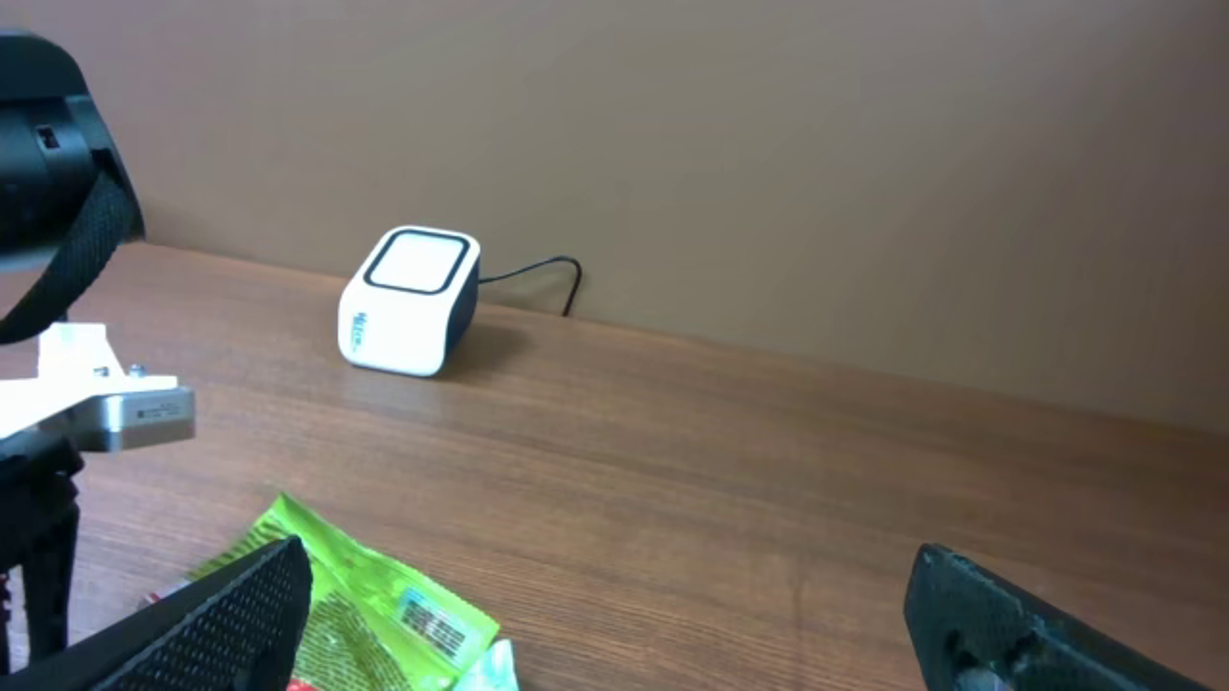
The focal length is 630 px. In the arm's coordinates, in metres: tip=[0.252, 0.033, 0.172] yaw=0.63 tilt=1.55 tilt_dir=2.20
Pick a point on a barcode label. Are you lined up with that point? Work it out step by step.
Barcode label: at (425, 617)
Spot straight below the gripper: below the image
Offset right in the image ≈ -0.060 m
Offset up in the image ≈ 0.118 m
Image right, in the arm's axes = (cos(yaw), sin(yaw)) = (cos(0.63), sin(0.63)) = (0.808, 0.589)
Image up, in the arm's axes = (-sin(yaw), cos(yaw)) = (-0.589, 0.808)
Move = offset right × image right + offset up × image up = -0.060 × (0.808, 0.589) + 0.118 × (-0.589, 0.808) = (-0.118, 0.060) m
New position = tip + move = (0.252, 0.033) + (-0.118, 0.060) = (0.134, 0.093) m
Length of the move = √((-0.118)² + 0.060²) = 0.132 m
Lined up (within 0.02 m)? 0.132 ≥ 0.02, so no
